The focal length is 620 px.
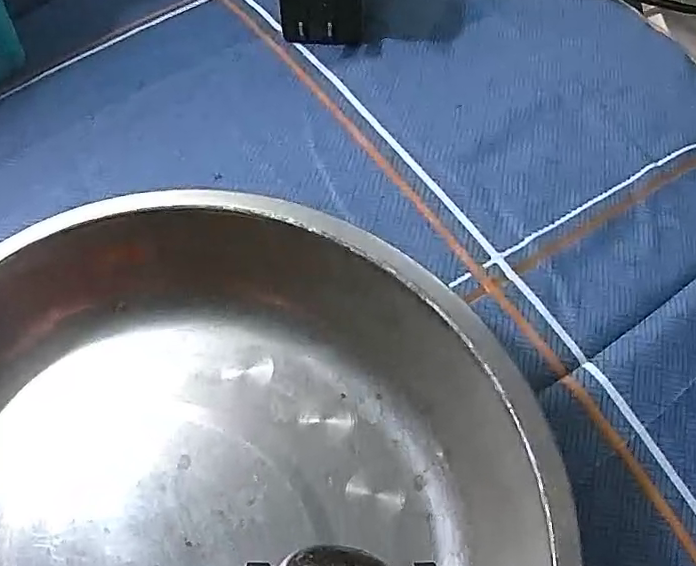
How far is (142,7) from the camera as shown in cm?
31.0

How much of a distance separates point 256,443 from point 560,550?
0.095 metres

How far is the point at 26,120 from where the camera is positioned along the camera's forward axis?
0.265 m

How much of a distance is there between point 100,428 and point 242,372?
51 millimetres

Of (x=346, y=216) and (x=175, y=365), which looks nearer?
(x=175, y=365)

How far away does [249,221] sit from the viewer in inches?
7.28

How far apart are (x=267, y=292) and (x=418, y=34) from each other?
0.167 metres

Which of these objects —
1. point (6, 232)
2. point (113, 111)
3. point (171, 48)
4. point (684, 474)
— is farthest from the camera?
point (171, 48)

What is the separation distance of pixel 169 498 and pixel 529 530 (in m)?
0.106

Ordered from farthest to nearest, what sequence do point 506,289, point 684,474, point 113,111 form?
1. point 113,111
2. point 506,289
3. point 684,474

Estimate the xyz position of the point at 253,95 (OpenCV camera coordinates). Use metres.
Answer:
(-0.040, -0.084, 0.261)

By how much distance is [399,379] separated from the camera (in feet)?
0.586

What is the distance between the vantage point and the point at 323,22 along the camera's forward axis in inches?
10.53

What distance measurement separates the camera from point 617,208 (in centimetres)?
22.7

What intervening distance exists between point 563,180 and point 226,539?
0.182 metres

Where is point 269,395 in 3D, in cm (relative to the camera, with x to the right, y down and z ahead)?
(-2.4, 3.5, 18.7)

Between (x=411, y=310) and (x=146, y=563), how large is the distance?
0.108 m

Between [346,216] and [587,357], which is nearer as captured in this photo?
[587,357]

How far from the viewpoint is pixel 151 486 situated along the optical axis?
0.173 m

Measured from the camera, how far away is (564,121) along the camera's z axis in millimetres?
252

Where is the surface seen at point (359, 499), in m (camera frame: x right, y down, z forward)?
(0.003, 0.062, 0.170)

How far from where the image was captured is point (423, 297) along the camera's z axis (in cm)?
16.8
